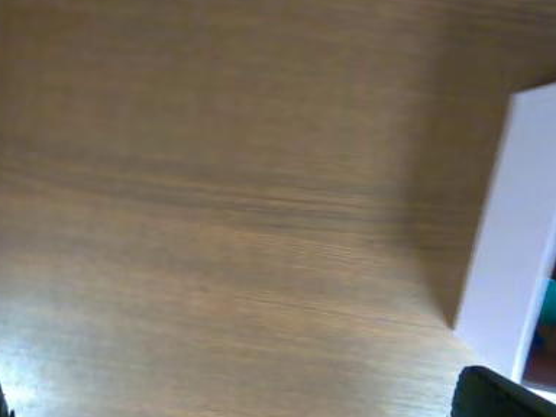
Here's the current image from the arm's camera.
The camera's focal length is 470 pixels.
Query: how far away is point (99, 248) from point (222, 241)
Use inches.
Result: The distance is about 4.0 in.
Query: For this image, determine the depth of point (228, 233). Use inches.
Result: The depth is 14.8 in.
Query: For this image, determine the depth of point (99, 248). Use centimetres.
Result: 37.5 cm or so.
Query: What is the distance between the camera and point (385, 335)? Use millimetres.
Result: It's about 385 mm away.
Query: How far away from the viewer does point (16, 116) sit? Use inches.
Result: Close to 14.3 in.
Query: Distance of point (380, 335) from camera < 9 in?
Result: No
